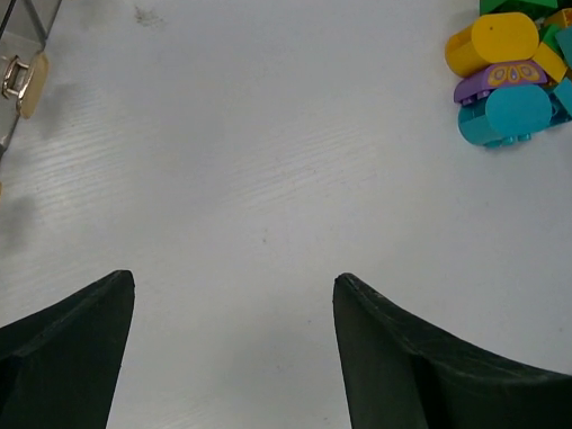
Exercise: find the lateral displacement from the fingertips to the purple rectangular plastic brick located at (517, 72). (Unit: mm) 213 millimeters to the right.
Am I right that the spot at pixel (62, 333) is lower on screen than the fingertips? Yes.
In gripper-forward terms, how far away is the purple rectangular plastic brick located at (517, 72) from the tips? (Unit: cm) About 22.6 centimeters.
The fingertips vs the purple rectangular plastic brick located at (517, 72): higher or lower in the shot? Lower.
